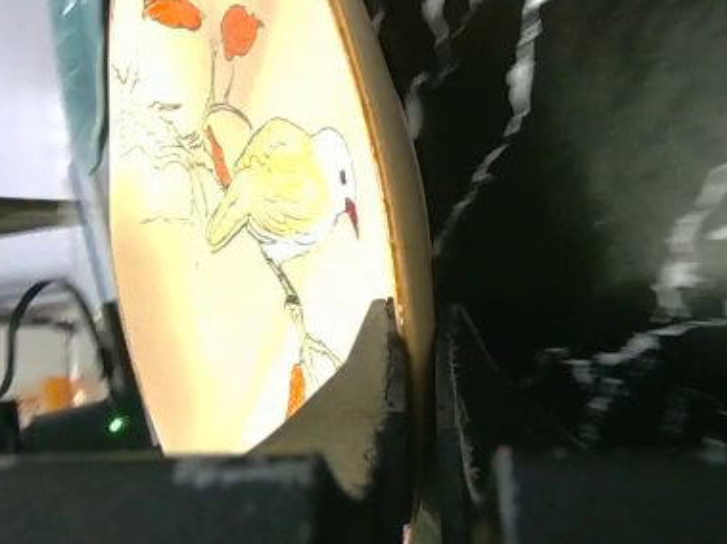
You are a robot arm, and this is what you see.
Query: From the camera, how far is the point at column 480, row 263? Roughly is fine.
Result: 14 centimetres
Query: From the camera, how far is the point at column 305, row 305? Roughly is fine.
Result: 20 centimetres
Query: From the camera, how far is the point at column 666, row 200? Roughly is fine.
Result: 10 centimetres
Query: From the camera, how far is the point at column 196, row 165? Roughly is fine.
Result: 24 centimetres
